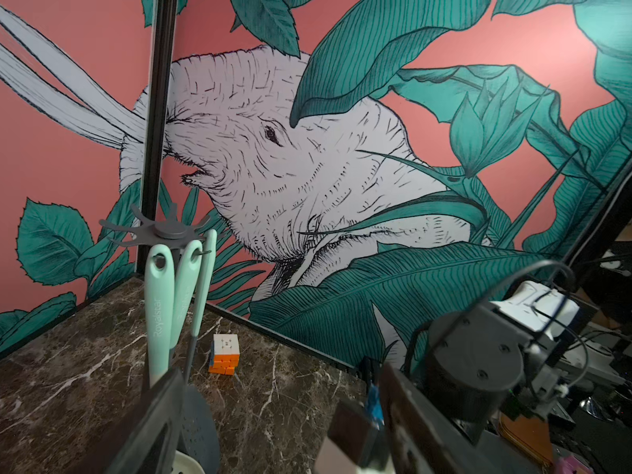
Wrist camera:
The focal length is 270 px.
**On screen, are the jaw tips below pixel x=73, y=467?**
No.

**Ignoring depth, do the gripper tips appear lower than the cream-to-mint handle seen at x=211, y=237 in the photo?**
Yes.

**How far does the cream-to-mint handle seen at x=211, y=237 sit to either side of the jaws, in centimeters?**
6.2 centimeters left.

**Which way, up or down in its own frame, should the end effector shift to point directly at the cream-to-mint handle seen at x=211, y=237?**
Down.

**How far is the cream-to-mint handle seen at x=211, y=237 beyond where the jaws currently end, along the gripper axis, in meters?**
~0.149 meters.

